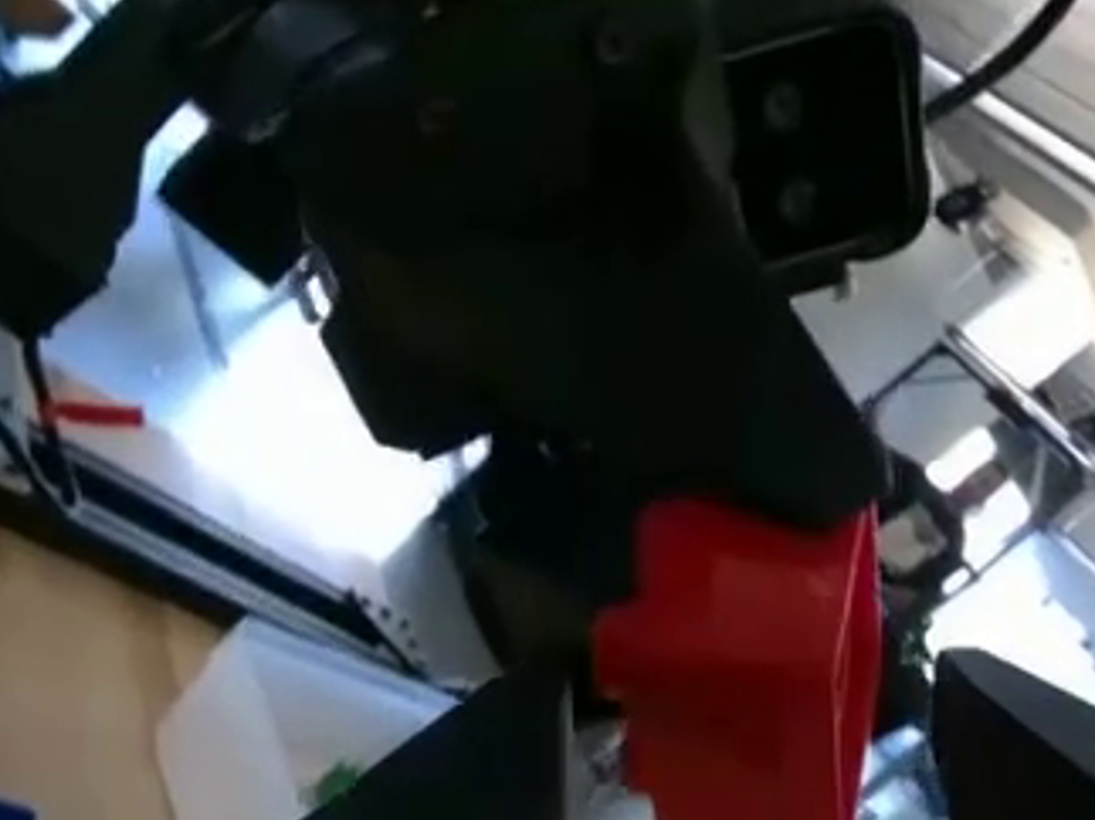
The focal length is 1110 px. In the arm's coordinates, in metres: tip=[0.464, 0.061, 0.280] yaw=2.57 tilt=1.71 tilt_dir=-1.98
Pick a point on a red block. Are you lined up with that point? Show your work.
Red block: at (737, 648)
Going straight down, the gripper lands at: (747, 734)
Offset right in the picture ~ -0.008 m
Offset up in the picture ~ -0.005 m (measured in the arm's xy plane; from this camera angle, the point appears above the landing spot)
Picture right, in the arm's axes = (cos(yaw), sin(yaw)) = (cos(2.57), sin(2.57)) = (-0.841, 0.541)
Picture up, in the arm's axes = (-sin(yaw), cos(yaw)) = (-0.541, -0.841)
Move = offset right * picture right + offset up * picture up = -0.008 * (-0.841, 0.541) + (-0.005) * (-0.541, -0.841) = (0.009, 0.000) m
Target = tip + move = (0.464, 0.061) + (0.009, 0.000) = (0.473, 0.061) m
Distance to move = sqrt(0.009**2 + 0.000**2) = 0.009 m
Lined up (within 0.02 m)? 0.009 < 0.02, so yes
